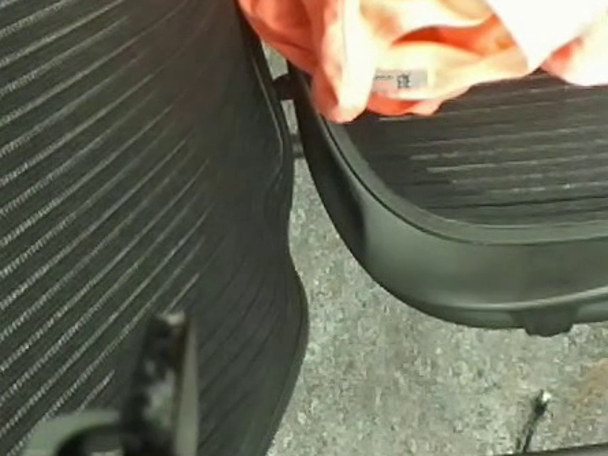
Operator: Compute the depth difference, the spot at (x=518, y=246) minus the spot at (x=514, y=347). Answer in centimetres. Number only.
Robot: -61
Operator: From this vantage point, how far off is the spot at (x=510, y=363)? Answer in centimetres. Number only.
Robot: 136
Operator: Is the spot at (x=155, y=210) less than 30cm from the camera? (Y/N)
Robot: N
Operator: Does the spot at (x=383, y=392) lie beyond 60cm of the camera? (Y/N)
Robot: Y
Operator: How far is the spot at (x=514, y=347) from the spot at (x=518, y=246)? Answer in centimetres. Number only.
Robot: 64
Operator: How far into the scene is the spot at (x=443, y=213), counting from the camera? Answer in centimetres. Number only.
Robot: 75
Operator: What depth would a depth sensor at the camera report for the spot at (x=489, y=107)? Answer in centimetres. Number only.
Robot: 73
